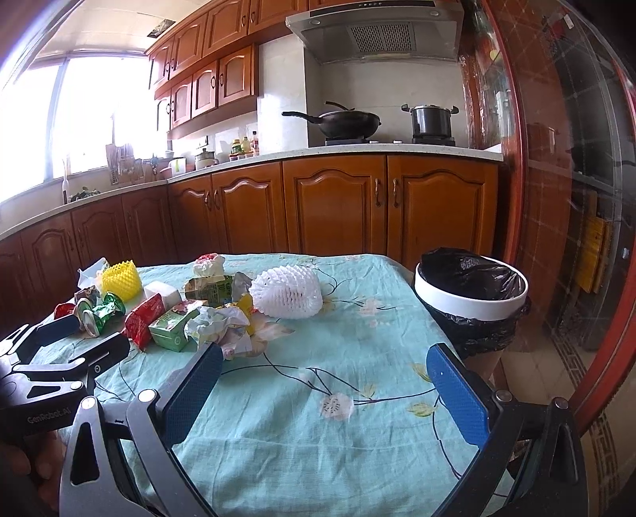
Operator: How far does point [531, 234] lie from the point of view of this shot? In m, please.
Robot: 0.555
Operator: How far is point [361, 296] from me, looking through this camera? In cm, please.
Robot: 37.1
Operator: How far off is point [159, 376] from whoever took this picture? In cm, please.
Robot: 21.1
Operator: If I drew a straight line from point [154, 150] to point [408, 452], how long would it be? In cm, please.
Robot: 238.1
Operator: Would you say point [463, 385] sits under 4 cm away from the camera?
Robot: No
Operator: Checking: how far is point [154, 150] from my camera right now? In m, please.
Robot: 1.534
